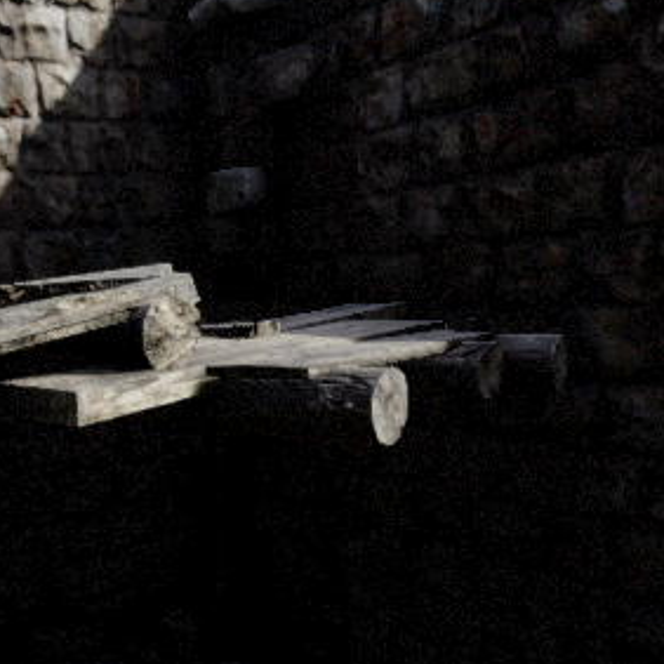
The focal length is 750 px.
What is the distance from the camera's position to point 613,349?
5429mm

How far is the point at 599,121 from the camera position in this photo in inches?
219

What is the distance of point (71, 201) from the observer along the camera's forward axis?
7272 millimetres

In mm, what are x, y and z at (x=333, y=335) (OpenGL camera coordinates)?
(-26, -52, -4333)

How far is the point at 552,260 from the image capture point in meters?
5.74

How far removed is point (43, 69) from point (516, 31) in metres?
3.99

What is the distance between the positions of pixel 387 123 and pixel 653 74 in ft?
6.65

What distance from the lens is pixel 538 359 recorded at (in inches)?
172

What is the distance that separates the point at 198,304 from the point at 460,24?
3.50 meters

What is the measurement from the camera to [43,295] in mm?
3780

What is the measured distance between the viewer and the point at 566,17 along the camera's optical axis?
5728 mm

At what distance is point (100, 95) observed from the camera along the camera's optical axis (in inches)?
295

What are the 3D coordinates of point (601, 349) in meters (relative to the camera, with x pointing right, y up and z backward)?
(1.70, -0.19, -5.48)

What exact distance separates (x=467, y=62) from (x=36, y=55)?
3726 millimetres

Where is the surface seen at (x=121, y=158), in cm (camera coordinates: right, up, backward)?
(-212, 165, -766)

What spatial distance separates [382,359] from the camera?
339cm
